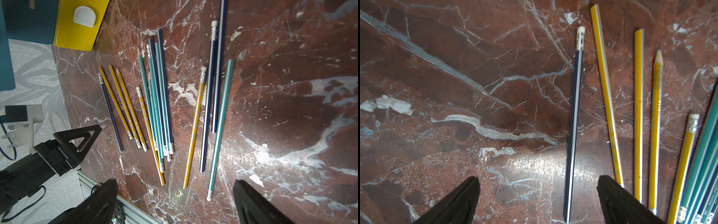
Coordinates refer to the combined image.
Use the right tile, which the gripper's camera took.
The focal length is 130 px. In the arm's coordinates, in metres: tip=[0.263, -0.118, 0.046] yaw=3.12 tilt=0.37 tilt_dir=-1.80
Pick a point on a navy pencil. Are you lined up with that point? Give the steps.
Navy pencil: at (573, 135)
Where the gripper would land: (535, 158)
Gap right in the image ≈ 0.040 m
Gap up in the image ≈ 0.023 m
Image right, in the arm's axes = (cos(yaw), sin(yaw)) = (cos(3.12), sin(3.12)) = (-1.000, 0.022)
Image up, in the arm's axes = (-sin(yaw), cos(yaw)) = (-0.022, -1.000)
Move = gap right × image right + gap up × image up = 0.040 × (-1.000, 0.022) + 0.023 × (-0.022, -1.000) = (-0.041, -0.022) m
Target = tip + move = (0.263, -0.118) + (-0.041, -0.022) = (0.222, -0.140) m
Length of the move = √((-0.041)² + (-0.022)²) = 0.047 m
Lined up (within 0.02 m)? 0.047 ≥ 0.02, so no
